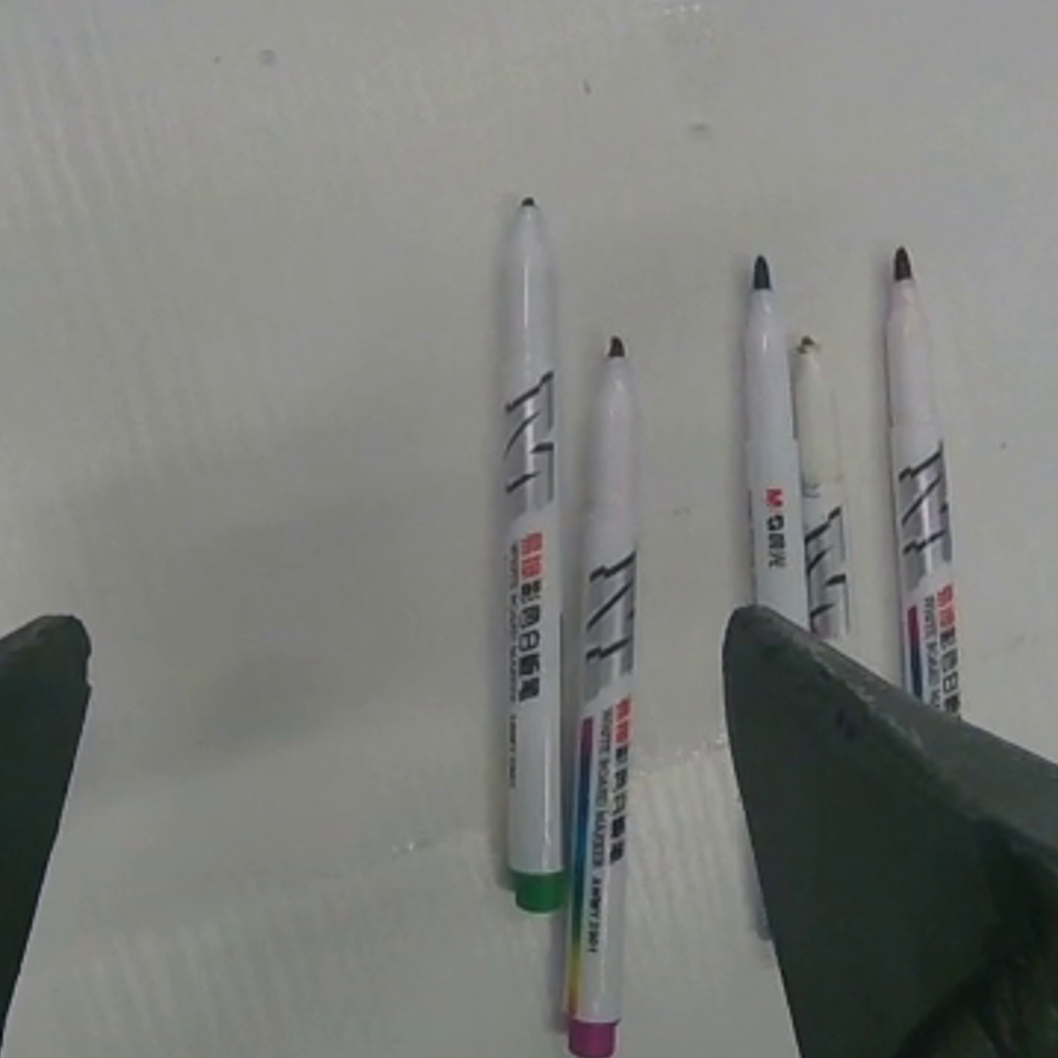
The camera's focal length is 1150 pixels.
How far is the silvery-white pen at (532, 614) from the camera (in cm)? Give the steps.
Physical span ≈ 13.1 cm
Edge pixels: (526, 198), (537, 912)
Span in pixels = √((537 - 526)² + (912 - 198)²) = 714 px
Distance from the camera = focal length · physical span / span in pixels = 1150 · 13.1 / 714 = 21.1 cm
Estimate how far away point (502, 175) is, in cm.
21.6
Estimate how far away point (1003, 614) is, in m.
0.236
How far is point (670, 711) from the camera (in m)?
0.220
